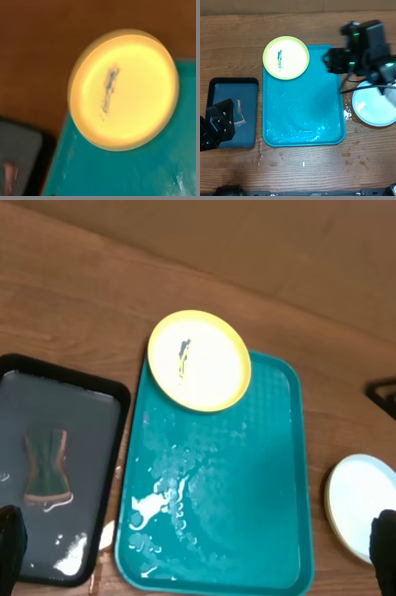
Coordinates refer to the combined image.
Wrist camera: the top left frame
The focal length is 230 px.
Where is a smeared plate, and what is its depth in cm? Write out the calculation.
Pixel: (123, 90)
Edge pixels: (80, 132), (165, 47)
Apparent size = sqrt((165 - 80)^2 + (132 - 47)^2) = 120 px
True size ≈ 18.7 cm
Distance = focal length * true size / apparent size = 230 * 18.7 / 120 = 35.8 cm
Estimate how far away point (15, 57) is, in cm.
51.7
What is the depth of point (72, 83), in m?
0.40
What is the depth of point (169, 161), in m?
0.32
